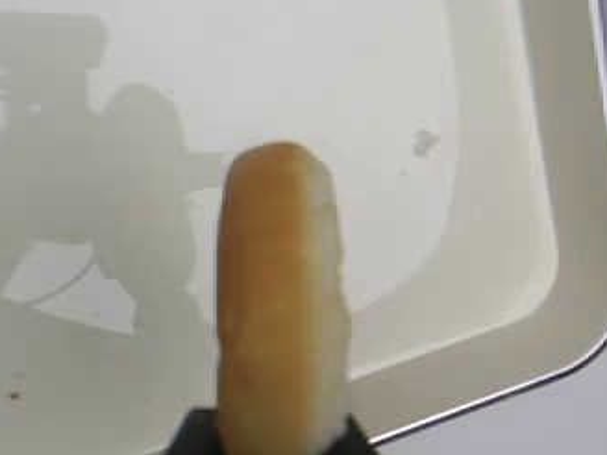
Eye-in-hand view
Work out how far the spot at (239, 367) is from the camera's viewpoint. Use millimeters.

about 98 mm

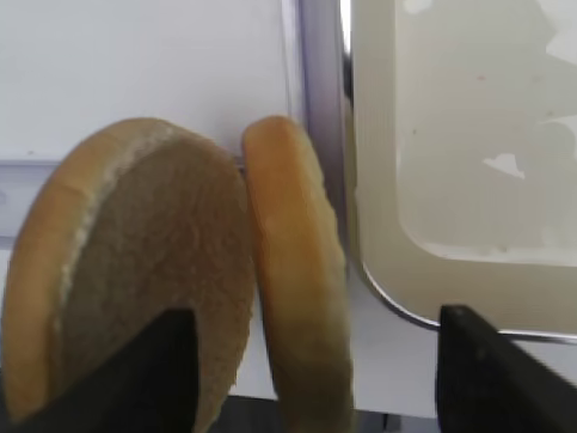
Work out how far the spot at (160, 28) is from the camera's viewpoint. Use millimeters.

about 179 mm

